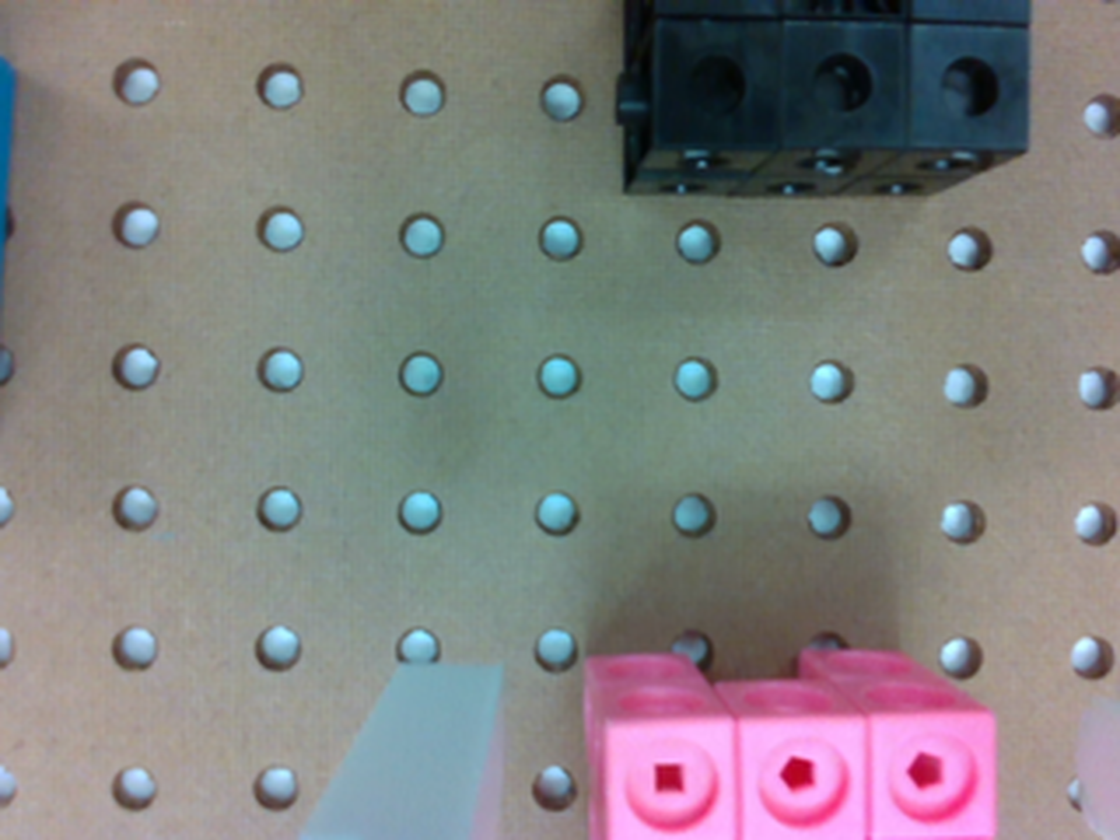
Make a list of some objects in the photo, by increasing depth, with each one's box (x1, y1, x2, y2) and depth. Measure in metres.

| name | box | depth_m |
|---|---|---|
| pink plastic block | [584, 654, 738, 840] | 0.154 |
| black plastic block | [648, 21, 780, 168] | 0.155 |
| pink plastic block | [718, 679, 868, 840] | 0.156 |
| pink plastic block | [802, 651, 998, 840] | 0.156 |
| black plastic block | [780, 21, 906, 150] | 0.157 |
| black plastic block | [882, 24, 1029, 178] | 0.158 |
| black plastic block | [640, 150, 774, 175] | 0.161 |
| black plastic block | [630, 168, 746, 196] | 0.175 |
| black plastic block | [732, 175, 833, 200] | 0.179 |
| blue plastic block | [0, 60, 18, 304] | 0.182 |
| black plastic block | [844, 172, 970, 200] | 0.182 |

